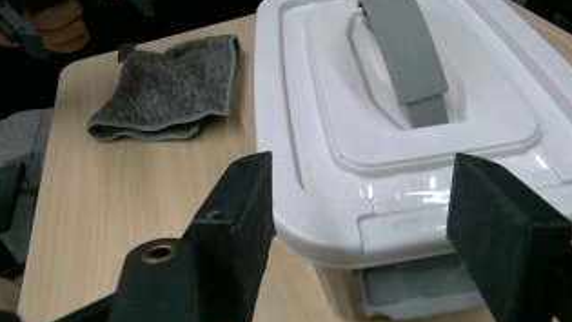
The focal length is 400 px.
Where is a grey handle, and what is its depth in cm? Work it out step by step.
Position in the image: (405, 35)
Edges: (385, 64), (434, 45)
Size in pixels = √((434 − 385)² + (64 − 45)²) = 53 px
True size ≈ 2.5 cm
Distance from the camera = focal length × true size / size in pixels = 400 × 2.5 / 53 = 18.9 cm
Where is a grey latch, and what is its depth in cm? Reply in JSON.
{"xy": [420, 284], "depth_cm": 15.7}
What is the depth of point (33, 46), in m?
0.283
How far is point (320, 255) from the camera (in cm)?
15.0
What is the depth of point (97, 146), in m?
0.403
